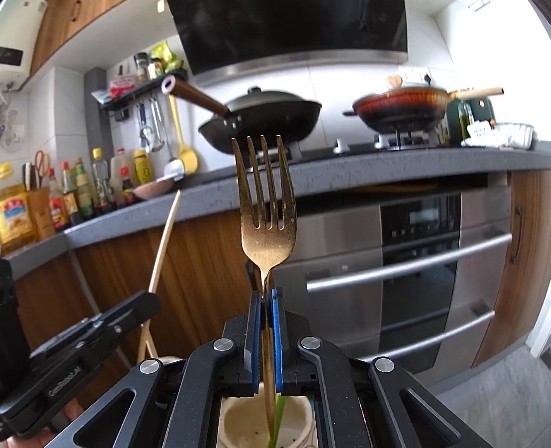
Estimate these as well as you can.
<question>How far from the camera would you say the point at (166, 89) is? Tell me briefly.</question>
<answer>The z-distance from the camera to the point at (166, 89) is 31.6 cm.</answer>
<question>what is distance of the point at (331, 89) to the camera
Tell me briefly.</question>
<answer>The estimated depth of the point at (331, 89) from the camera is 83.4 cm.</answer>
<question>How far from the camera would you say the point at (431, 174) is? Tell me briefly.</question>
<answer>In this image, the depth of the point at (431, 174) is roughly 33.4 cm.</answer>
